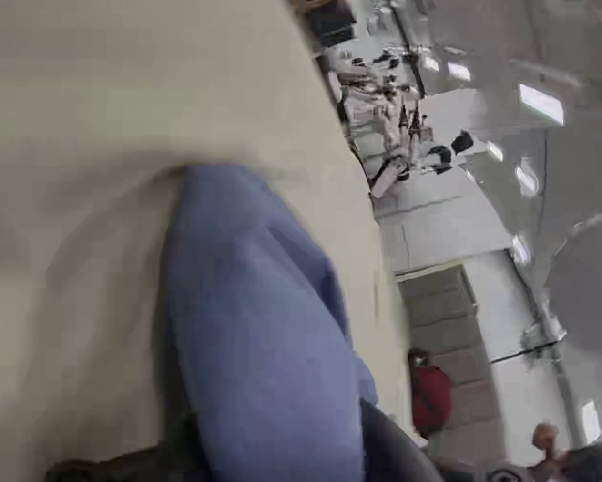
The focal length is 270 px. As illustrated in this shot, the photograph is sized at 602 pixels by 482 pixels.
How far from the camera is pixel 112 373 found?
0.274 ft

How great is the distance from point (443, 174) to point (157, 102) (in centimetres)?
443.2

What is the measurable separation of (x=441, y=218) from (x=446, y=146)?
1134mm

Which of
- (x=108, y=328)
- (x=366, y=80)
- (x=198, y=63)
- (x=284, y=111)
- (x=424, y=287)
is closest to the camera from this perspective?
(x=108, y=328)

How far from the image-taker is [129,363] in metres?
0.093

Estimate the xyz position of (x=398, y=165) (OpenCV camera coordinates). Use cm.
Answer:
(96.6, -75.3, 253.6)

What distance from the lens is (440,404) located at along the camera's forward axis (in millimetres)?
766

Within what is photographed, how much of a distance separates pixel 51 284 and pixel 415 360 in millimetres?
1122

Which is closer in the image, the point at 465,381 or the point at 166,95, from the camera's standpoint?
the point at 166,95

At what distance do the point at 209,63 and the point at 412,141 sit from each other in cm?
242.2

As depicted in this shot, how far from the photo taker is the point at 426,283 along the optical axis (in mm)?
1292

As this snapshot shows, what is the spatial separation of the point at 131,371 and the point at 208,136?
0.160m

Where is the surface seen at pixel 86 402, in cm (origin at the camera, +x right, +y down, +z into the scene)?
(-8.1, 6.0, 6.8)

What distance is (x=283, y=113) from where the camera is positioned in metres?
0.374

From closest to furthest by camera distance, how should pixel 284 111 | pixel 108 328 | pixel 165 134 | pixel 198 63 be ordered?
1. pixel 108 328
2. pixel 165 134
3. pixel 198 63
4. pixel 284 111

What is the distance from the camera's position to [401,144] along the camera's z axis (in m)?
2.371

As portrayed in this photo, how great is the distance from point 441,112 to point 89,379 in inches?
257.59

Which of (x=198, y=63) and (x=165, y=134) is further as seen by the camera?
(x=198, y=63)

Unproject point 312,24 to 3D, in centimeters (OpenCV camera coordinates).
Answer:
(37.8, -609.6, 609.2)

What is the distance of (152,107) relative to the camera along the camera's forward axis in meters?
0.131

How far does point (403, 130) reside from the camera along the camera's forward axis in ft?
7.487

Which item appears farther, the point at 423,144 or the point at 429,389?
the point at 423,144

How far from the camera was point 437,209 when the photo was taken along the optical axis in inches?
129.45
